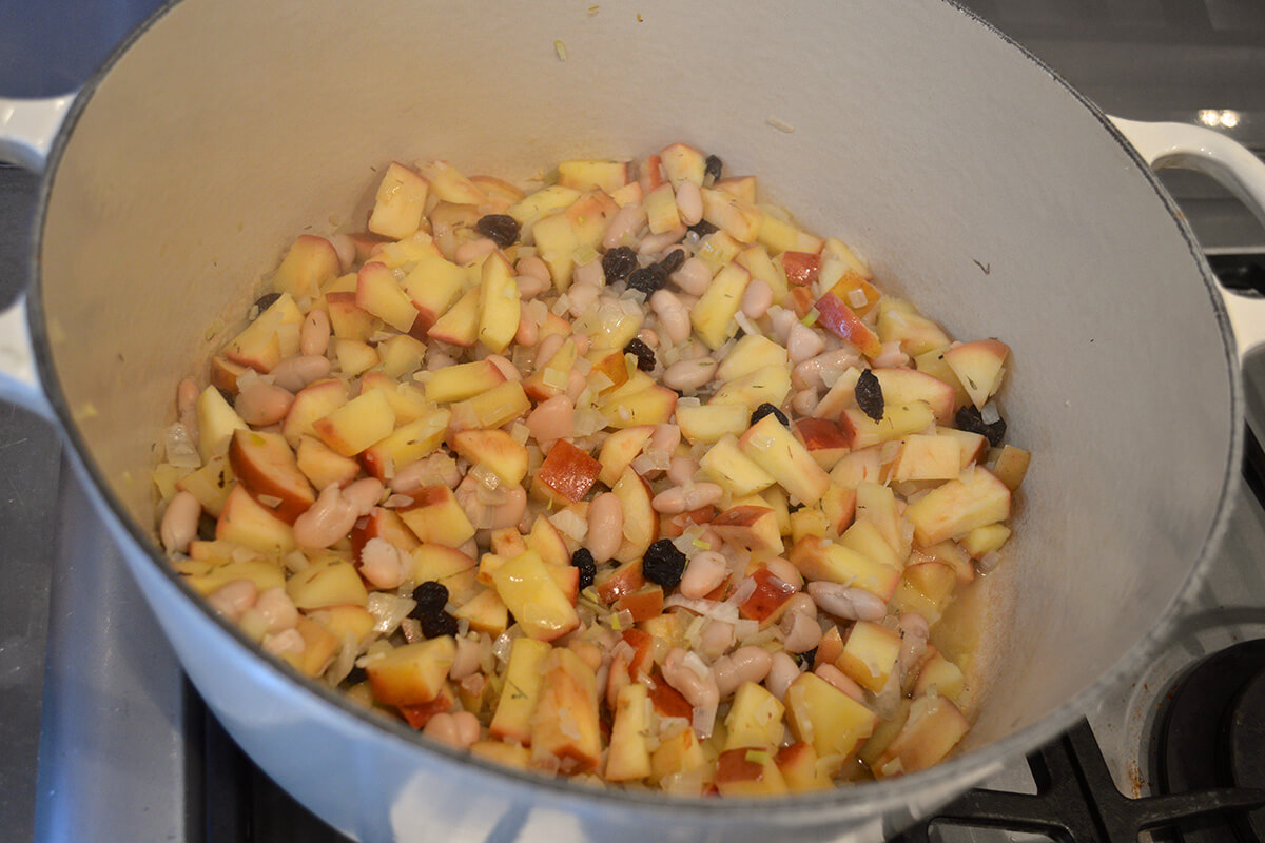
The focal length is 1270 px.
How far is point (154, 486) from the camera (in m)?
0.28
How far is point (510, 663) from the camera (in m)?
0.27
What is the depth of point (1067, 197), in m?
0.31
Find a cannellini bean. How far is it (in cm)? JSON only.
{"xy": [335, 512], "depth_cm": 27.8}
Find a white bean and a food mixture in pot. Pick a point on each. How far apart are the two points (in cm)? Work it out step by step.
White bean: pixel (847, 601), depth ~ 29.4 cm
Food mixture in pot: pixel (603, 477), depth ~ 31.0 cm
Gap across the image ~ 6.3 cm
Depth gap = 31.0 - 29.4 = 1.6 cm
Straight-line distance = sqrt(gap across the image**2 + depth gap**2) = sqrt(6.3**2 + 1.6**2) = 6.5 cm
